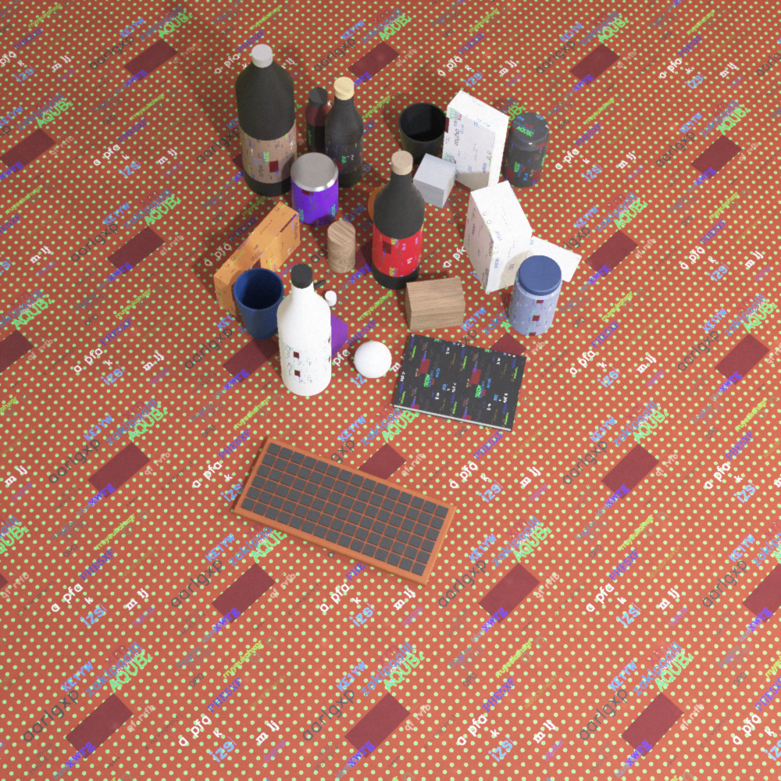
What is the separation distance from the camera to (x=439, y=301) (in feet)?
7.501

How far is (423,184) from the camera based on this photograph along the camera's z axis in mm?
2402

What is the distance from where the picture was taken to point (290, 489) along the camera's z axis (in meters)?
2.198

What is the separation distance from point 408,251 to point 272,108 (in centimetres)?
29.3

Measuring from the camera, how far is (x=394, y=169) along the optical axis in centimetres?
211.8

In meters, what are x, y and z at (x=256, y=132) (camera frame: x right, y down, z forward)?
(-0.204, -0.393, 2.285)

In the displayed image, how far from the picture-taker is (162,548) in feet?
7.109

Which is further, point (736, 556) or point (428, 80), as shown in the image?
point (428, 80)

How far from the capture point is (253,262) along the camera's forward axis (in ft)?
7.477

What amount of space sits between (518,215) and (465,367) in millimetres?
244

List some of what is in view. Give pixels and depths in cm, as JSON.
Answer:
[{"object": "box", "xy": [474, 140], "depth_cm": 234.3}]

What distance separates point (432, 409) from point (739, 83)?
83.0 centimetres

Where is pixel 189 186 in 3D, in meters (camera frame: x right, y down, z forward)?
(-0.328, -0.333, 2.444)

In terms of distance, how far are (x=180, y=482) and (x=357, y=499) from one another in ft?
0.866

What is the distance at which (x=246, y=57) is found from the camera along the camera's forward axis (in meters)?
2.564

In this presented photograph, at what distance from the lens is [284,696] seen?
207.6 cm

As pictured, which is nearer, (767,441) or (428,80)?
(767,441)

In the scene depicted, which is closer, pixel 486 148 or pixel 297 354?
pixel 297 354
